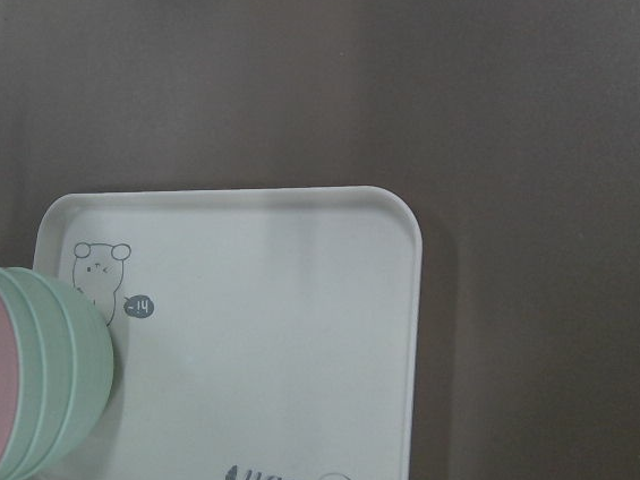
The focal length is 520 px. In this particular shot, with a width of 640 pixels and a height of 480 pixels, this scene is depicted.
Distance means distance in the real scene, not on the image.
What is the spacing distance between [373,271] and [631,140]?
0.463 ft

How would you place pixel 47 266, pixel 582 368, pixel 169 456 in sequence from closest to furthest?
pixel 582 368, pixel 169 456, pixel 47 266

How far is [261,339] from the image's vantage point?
31.9 centimetres

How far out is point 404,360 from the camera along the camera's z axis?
27.6 centimetres

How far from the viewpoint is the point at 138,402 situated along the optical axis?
35.5 centimetres

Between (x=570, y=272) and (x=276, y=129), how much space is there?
0.629ft

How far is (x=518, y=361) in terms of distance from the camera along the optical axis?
0.833 feet

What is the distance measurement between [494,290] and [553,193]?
5.6 centimetres

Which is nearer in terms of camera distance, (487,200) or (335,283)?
(487,200)

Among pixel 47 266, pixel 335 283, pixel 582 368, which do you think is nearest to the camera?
pixel 582 368

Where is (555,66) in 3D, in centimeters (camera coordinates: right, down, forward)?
(12.0, -8.8, 26.4)

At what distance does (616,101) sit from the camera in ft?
0.819

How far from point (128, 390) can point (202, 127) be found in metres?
0.188

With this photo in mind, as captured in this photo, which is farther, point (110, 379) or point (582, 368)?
point (110, 379)

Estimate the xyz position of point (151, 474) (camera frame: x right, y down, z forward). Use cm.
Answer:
(-11.0, 15.3, 34.2)

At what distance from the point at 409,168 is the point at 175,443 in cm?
22.7

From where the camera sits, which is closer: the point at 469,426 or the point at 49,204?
the point at 469,426

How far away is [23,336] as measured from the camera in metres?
0.284

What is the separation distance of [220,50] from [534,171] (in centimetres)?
22.8

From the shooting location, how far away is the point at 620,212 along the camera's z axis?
243 mm

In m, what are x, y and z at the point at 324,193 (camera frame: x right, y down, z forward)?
(0.003, -0.028, 0.307)

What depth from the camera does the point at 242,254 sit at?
13.11 inches

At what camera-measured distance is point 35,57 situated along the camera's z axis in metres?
0.464
